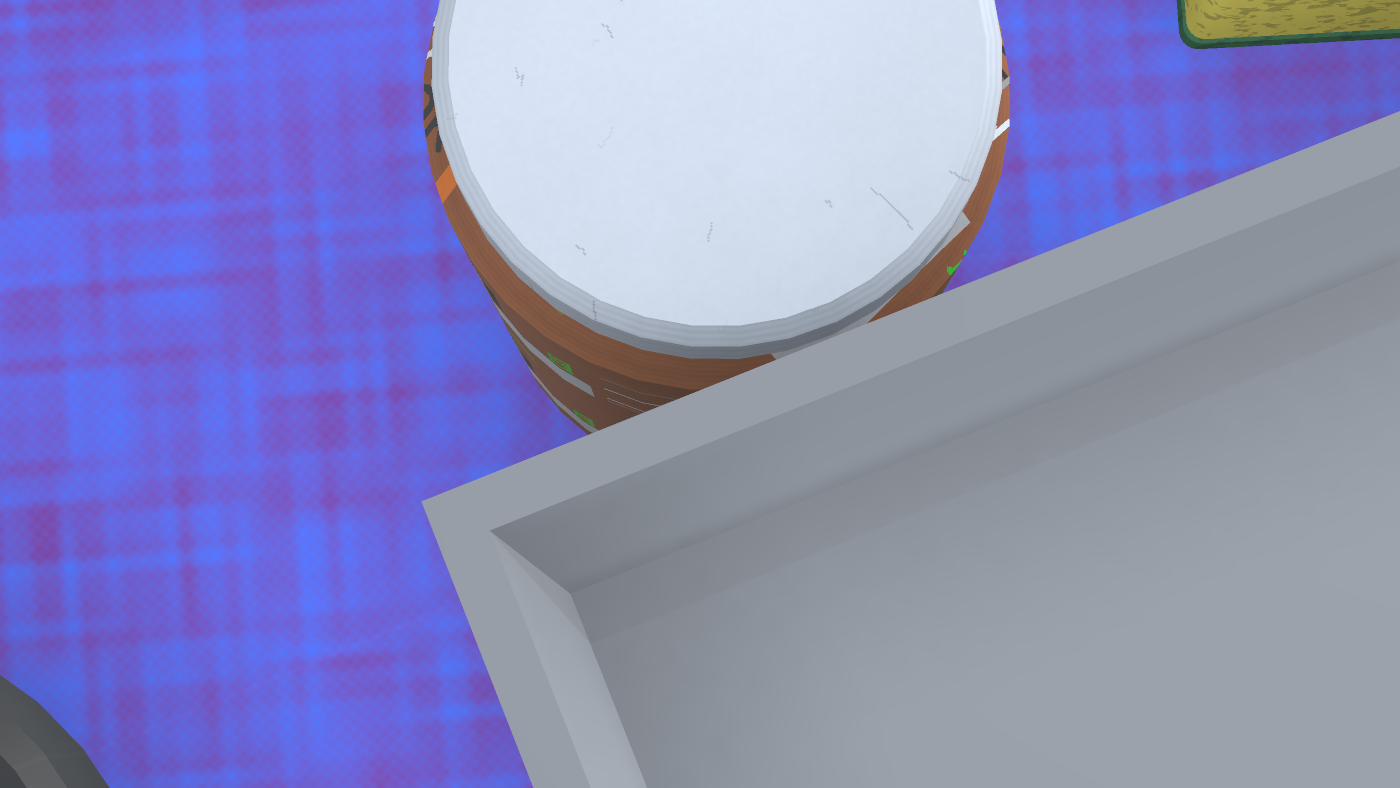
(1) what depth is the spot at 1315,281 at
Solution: 418 millimeters.
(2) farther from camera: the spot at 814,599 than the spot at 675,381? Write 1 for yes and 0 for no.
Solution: 1
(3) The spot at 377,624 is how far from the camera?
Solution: 451 millimeters.
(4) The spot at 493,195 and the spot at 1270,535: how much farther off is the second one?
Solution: 142 millimeters.
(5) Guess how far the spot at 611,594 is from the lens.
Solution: 448 millimeters.
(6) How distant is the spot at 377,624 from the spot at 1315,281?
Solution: 154 millimeters.
